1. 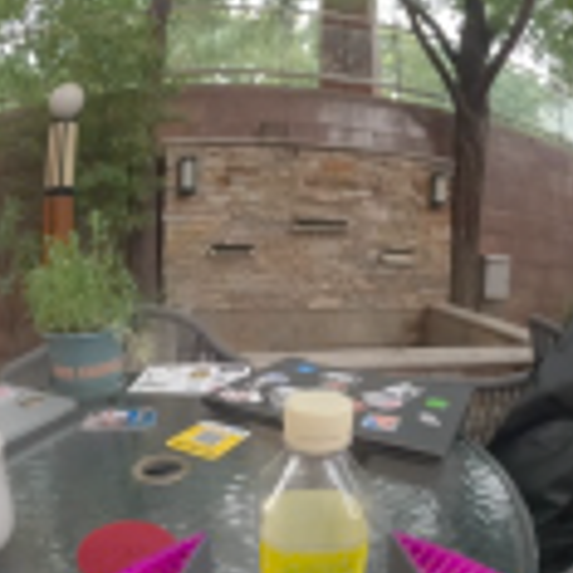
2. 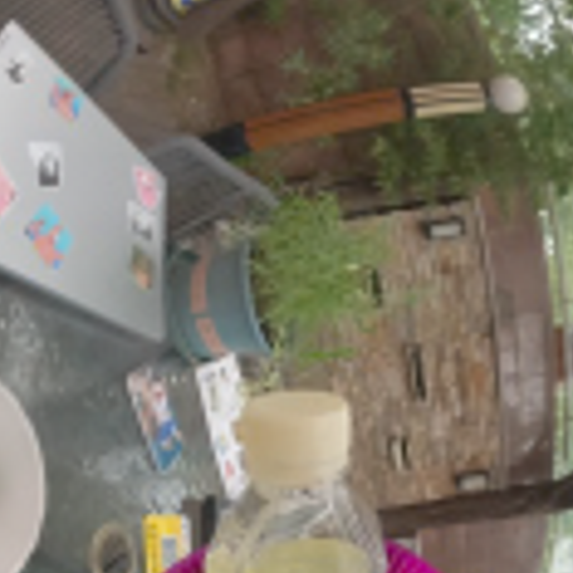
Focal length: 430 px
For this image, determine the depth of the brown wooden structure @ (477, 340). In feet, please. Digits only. 10.3
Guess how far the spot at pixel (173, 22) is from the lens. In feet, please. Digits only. 8.1
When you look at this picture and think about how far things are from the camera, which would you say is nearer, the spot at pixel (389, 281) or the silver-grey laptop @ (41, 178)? silver-grey laptop @ (41, 178)
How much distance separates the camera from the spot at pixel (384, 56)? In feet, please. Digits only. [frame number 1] 12.1
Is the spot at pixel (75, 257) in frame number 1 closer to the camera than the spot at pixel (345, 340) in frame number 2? yes
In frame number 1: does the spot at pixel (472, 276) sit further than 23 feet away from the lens no
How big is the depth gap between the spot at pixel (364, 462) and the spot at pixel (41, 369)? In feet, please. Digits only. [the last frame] 10.2
